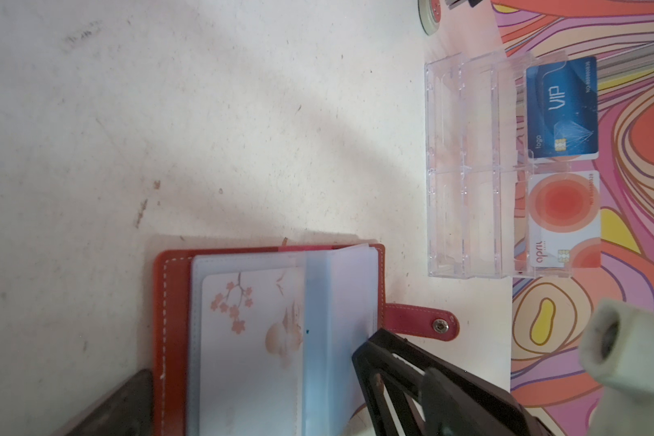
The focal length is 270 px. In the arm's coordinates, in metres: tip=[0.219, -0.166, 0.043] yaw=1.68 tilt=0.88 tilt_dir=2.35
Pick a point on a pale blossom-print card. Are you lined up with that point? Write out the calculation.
Pale blossom-print card: pixel (250, 423)
Spot straight below the gripper: (243, 366)
Error right in the picture ≈ 0.005 m
Error up in the picture ≈ -0.024 m
Picture right, in the arm's axes = (cos(yaw), sin(yaw)) = (cos(1.68), sin(1.68)) = (-0.109, 0.994)
Picture up, in the arm's axes = (-sin(yaw), cos(yaw)) = (-0.994, -0.109)
Move = error right × picture right + error up × picture up = 0.005 × (-0.109, 0.994) + (-0.024) × (-0.994, -0.109) = (0.023, 0.008) m
Target = tip + move = (0.219, -0.166) + (0.023, 0.008) = (0.242, -0.158) m
Length of the move = √(0.023² + 0.008²) = 0.024 m
Lined up (within 0.02 m)? 0.024 ≥ 0.02, so no
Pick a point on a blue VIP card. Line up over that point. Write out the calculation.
Blue VIP card: pixel (560, 84)
Spot straight below the gripper: (243, 366)
Error right in the picture ≈ 0.293 m
Error up in the picture ≈ 0.186 m
Picture right, in the arm's axes = (cos(yaw), sin(yaw)) = (cos(1.68), sin(1.68)) = (-0.109, 0.994)
Picture up, in the arm's axes = (-sin(yaw), cos(yaw)) = (-0.994, -0.109)
Move = error right × picture right + error up × picture up = 0.293 × (-0.109, 0.994) + 0.186 × (-0.994, -0.109) = (-0.217, 0.271) m
Target = tip + move = (0.219, -0.166) + (-0.217, 0.271) = (0.002, 0.105) m
Length of the move = √((-0.217)² + 0.271²) = 0.347 m
Already lined up (within 0.02 m)? 0.347 ≥ 0.02, so no
